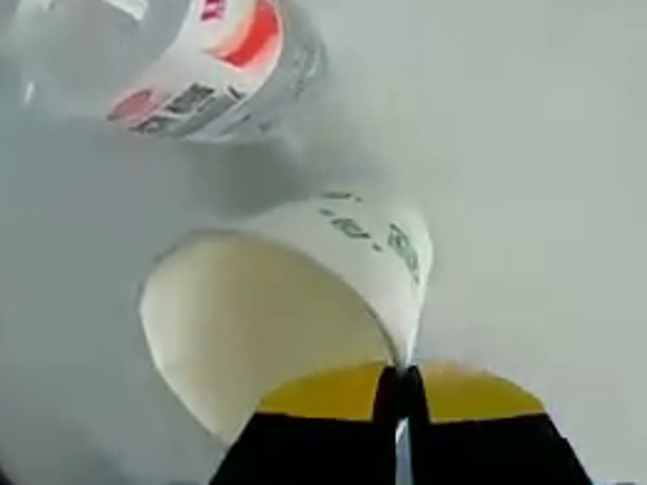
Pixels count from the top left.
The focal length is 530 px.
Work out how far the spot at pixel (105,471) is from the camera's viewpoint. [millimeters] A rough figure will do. 278
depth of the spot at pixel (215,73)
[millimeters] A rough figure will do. 120
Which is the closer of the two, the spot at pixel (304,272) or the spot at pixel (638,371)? spot at pixel (304,272)
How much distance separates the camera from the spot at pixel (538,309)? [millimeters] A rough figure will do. 193
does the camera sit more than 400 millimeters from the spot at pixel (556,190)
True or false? false
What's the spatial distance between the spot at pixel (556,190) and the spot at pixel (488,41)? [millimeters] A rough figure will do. 64
